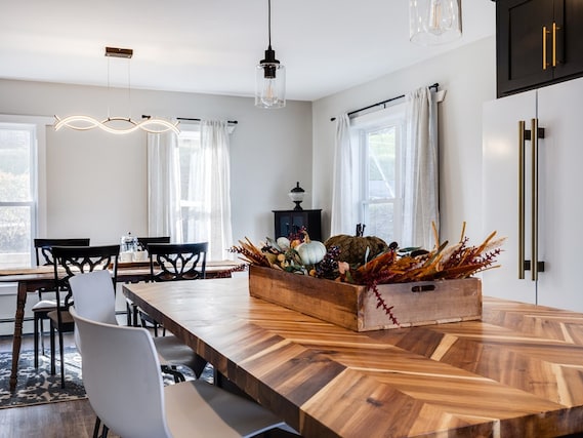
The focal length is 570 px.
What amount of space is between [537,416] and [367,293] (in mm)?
600

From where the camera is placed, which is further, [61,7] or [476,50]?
[476,50]

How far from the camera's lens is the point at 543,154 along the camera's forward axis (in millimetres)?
2928

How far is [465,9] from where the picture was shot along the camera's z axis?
11.9ft

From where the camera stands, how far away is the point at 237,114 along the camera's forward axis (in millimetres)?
6273

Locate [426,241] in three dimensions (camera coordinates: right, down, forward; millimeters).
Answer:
(1077, 180, 4596)

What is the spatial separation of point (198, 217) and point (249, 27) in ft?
8.40

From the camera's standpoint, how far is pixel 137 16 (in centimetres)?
370

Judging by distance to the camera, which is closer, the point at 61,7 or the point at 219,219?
the point at 61,7

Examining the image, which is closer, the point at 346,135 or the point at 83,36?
the point at 83,36

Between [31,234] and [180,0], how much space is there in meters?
3.10

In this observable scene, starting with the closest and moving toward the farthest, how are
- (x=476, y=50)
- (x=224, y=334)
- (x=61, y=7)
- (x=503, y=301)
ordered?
(x=224, y=334)
(x=503, y=301)
(x=61, y=7)
(x=476, y=50)

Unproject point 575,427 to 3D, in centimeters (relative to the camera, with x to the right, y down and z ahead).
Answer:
(41, 30, 83)

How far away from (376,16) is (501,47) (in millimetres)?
891

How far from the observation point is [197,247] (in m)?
3.89

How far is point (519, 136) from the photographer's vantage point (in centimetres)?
301

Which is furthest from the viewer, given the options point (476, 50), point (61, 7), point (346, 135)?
point (346, 135)

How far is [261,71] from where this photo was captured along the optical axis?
8.62ft

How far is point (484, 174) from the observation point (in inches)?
131

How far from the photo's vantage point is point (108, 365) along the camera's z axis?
1.28 m

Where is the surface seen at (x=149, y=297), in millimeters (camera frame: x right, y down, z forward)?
(-499, 276, 1997)

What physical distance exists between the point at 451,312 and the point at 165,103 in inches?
197

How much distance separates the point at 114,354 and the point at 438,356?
682 millimetres
